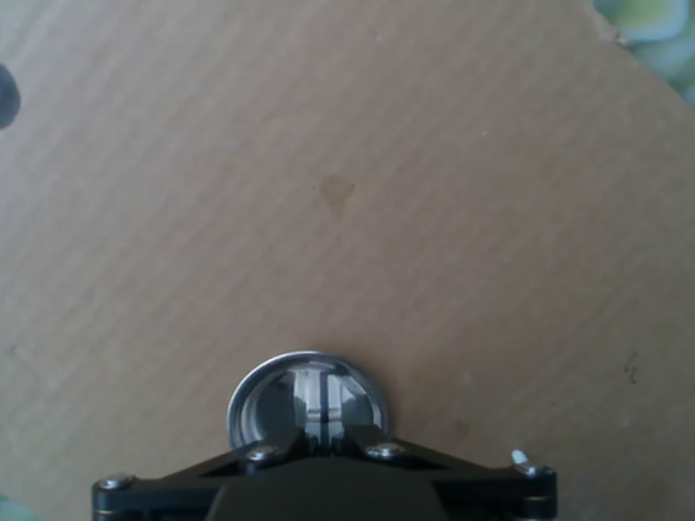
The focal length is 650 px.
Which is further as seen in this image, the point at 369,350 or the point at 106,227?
the point at 369,350

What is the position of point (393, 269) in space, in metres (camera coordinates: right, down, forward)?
(0.017, 0.003, 0.240)

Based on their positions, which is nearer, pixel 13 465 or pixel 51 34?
pixel 51 34

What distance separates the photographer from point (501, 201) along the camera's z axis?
0.770 feet

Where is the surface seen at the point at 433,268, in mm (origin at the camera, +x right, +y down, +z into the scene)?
(32, 3, 242)

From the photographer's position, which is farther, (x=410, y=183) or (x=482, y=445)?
(x=482, y=445)

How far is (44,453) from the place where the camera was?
0.848ft

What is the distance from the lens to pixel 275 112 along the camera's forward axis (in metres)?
0.217

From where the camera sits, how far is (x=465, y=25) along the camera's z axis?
21.2cm

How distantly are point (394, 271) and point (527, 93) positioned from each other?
77 millimetres

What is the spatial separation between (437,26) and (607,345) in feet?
0.458

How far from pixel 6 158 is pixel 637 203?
22.0 centimetres

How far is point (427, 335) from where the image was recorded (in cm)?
25.2

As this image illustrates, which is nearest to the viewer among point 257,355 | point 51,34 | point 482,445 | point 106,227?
point 51,34

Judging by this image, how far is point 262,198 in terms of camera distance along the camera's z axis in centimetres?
22.7

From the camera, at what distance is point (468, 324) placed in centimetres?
25.1

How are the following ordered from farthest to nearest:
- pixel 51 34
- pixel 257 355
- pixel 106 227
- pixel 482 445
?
pixel 482 445
pixel 257 355
pixel 106 227
pixel 51 34

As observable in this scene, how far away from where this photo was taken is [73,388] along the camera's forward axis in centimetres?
24.9

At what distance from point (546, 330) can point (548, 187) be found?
5.7 cm

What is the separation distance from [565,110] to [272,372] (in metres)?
0.140

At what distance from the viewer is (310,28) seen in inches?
8.20

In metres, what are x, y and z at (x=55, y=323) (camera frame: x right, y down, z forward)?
(-0.106, 0.023, 0.238)

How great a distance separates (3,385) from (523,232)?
202 mm
